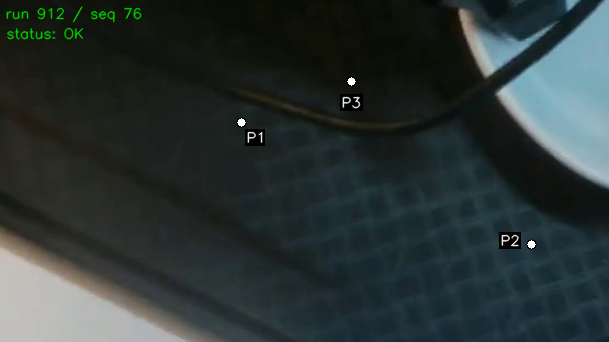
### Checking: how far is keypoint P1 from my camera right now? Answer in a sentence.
The distance from the camera to keypoint P1 is 37.1 centimetres.

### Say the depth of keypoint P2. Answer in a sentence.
Looking through the camera, keypoint P2 is about 36.1 centimetres away.

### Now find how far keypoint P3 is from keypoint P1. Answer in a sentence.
The real-world distance between keypoint P1 and keypoint P3 is approximately 4.3 centimetres.

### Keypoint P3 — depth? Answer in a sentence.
The estimated depth of keypoint P3 from the camera is 37.5 centimetres.

